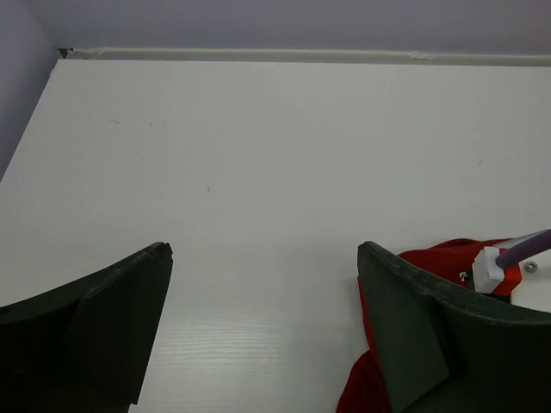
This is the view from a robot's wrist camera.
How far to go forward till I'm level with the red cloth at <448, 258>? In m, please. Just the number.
0.092
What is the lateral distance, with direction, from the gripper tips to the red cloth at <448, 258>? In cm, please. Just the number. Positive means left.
-17.7
